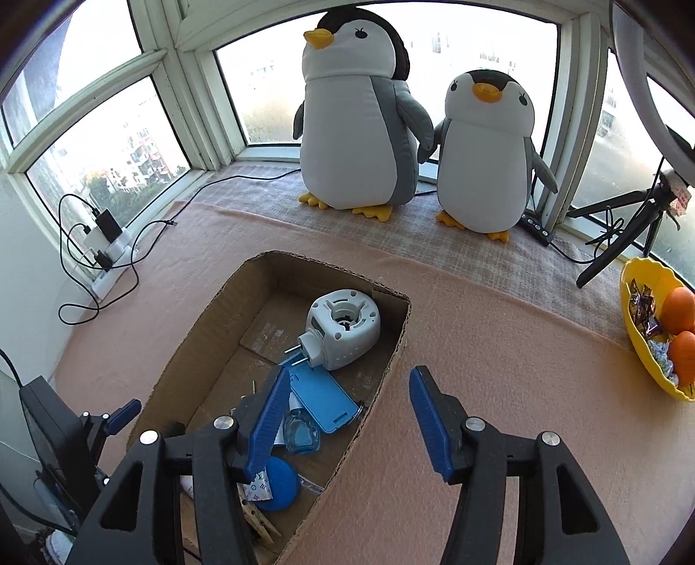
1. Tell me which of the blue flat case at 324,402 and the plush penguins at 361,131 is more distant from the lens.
the plush penguins
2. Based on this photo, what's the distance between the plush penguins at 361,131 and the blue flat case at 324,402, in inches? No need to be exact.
12 inches
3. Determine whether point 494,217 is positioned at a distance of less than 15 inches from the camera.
yes
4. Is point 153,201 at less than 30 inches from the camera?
yes
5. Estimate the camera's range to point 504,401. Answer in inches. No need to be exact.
8 inches
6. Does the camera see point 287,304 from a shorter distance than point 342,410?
no
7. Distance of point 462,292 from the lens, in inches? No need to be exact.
11 inches
